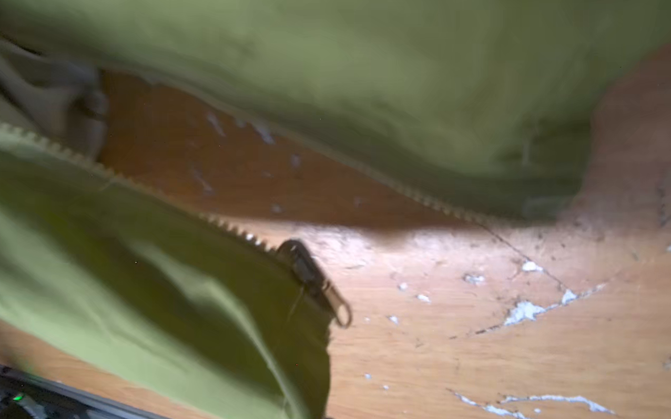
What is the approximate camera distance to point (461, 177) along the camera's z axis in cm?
12.1

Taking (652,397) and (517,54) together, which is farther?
(652,397)

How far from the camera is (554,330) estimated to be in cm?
12.9

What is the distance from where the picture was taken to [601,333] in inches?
4.87

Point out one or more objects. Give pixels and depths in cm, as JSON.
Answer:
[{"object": "jacket", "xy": [344, 35], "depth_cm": 11.1}]

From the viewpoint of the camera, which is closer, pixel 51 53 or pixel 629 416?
pixel 629 416

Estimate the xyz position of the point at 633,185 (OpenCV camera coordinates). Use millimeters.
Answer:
(84, -6, 107)

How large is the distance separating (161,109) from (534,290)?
6.61 inches

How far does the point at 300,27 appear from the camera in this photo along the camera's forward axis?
0.115 meters

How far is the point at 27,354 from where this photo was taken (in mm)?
350

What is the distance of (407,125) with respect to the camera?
0.388ft

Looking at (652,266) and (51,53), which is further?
(51,53)

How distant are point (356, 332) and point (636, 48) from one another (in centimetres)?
13.2

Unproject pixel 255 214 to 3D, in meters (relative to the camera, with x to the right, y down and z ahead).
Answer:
(-0.037, 0.003, 0.162)

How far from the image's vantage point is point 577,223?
115mm

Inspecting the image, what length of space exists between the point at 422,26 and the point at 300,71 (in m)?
0.041

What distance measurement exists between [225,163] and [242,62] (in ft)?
0.145

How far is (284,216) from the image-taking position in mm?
156
